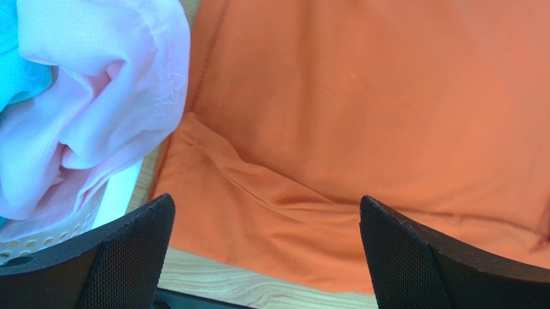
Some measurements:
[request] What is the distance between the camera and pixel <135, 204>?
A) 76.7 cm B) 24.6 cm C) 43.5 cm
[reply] B
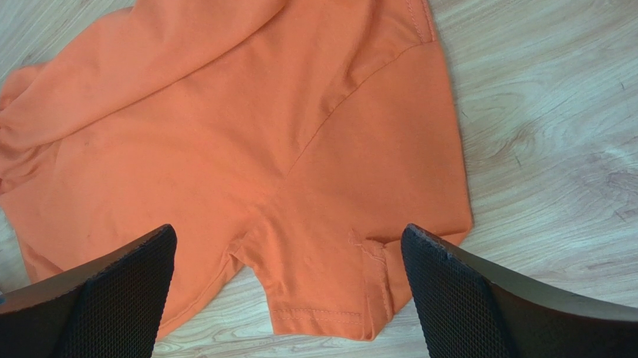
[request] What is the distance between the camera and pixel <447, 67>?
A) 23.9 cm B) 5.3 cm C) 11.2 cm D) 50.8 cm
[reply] A
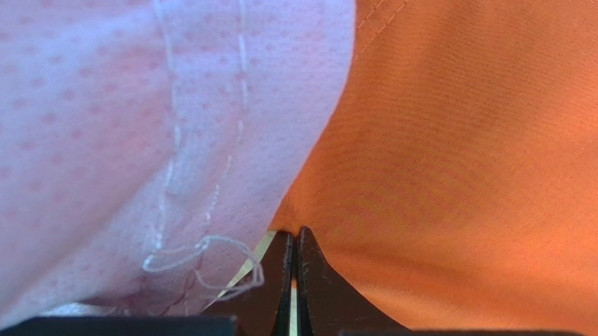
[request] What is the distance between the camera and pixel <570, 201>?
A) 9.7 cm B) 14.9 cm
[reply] B
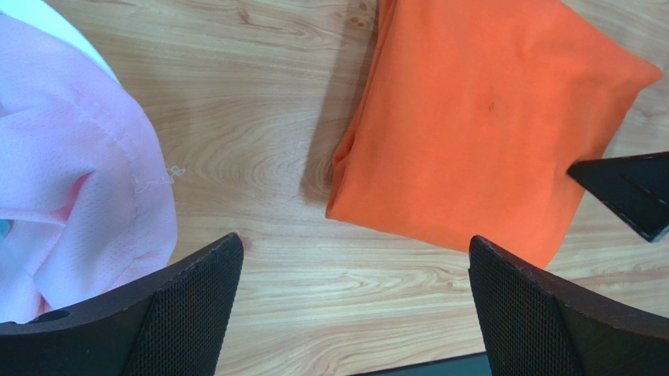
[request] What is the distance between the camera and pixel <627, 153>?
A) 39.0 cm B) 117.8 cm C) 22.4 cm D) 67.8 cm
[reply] A
